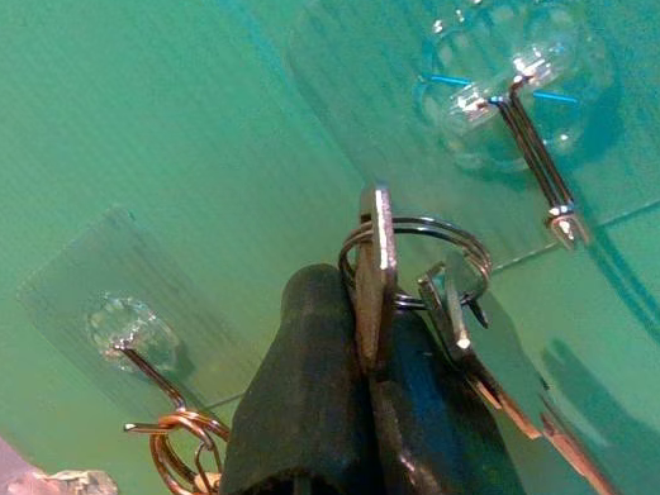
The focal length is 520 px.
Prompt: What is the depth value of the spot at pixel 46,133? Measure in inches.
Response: About 5.4 in.

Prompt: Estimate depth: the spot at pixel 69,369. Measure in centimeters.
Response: The depth is 18.5 cm.

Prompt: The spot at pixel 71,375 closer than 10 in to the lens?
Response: yes

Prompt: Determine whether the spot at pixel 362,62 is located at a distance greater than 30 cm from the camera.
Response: no

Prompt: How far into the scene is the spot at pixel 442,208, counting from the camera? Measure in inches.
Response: 4.6 in.

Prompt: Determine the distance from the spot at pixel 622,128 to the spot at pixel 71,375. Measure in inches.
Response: Close to 7.5 in.

